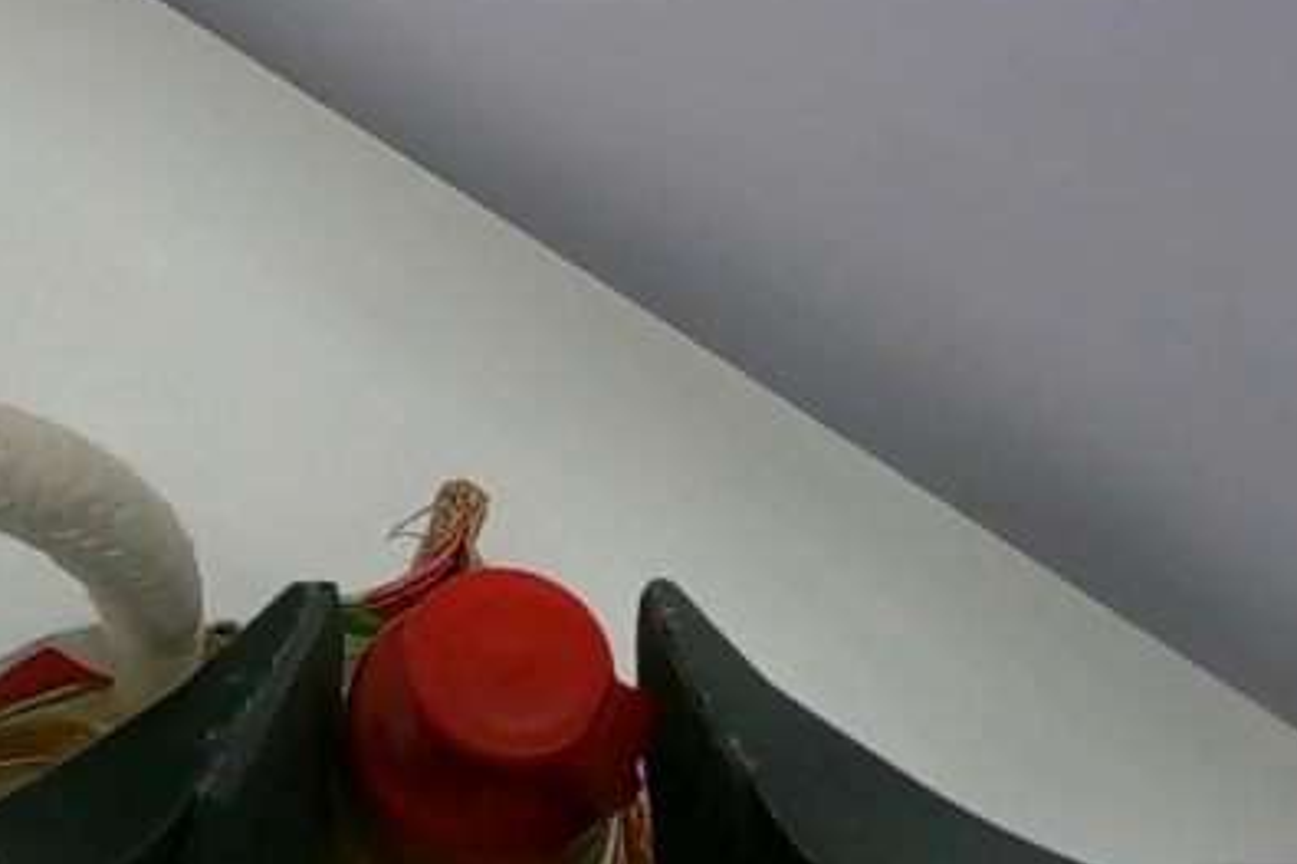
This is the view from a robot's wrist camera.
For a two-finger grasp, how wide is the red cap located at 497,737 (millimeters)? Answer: roughly 30 millimeters
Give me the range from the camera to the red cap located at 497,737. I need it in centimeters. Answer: I'd estimate 11.8 centimeters.
